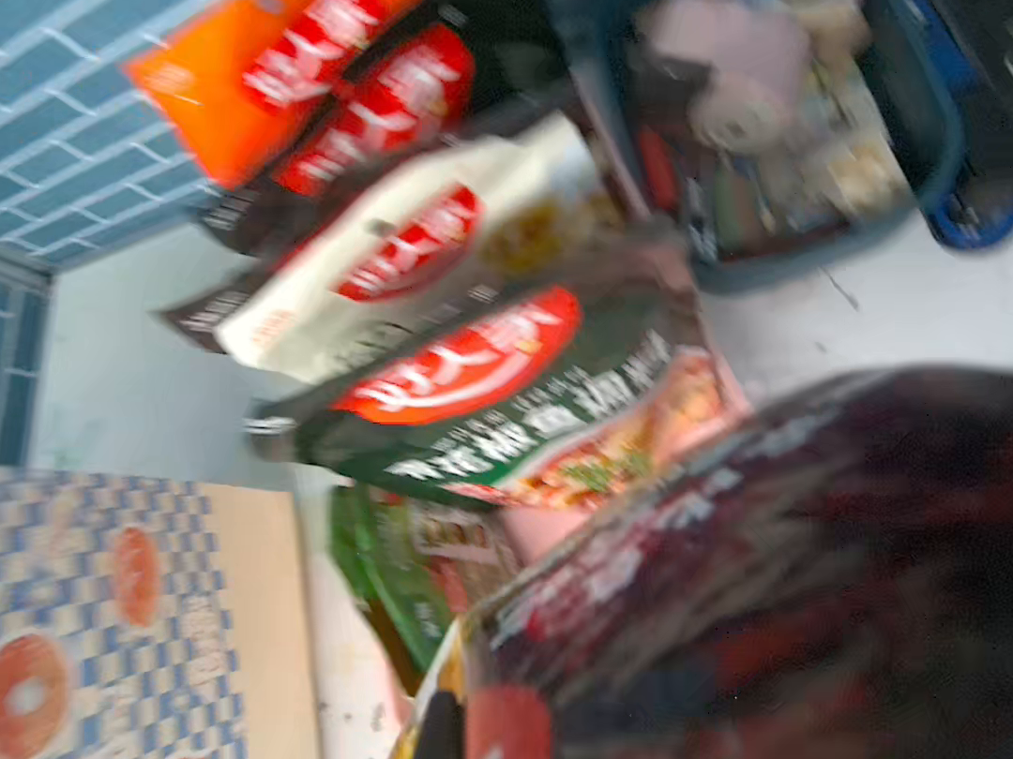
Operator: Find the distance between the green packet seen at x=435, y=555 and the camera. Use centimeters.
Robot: About 37.6 centimeters from the camera.
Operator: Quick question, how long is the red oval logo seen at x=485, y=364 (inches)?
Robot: I make the red oval logo seen at x=485, y=364 about 4.0 inches.
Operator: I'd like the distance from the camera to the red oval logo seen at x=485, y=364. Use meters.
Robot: 0.265 meters, roughly.
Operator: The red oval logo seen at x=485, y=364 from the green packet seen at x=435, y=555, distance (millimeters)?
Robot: About 157 millimeters.
